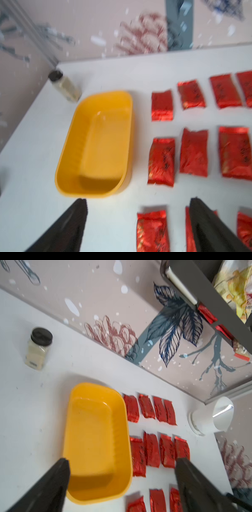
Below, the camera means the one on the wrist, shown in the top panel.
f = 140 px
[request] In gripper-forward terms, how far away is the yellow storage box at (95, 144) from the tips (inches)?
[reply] 10.3 in
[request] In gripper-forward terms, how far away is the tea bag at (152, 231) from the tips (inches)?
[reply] 3.3 in
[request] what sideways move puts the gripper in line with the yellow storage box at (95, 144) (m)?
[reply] 0.114 m left
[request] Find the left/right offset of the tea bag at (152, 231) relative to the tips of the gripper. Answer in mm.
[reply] 26 mm right
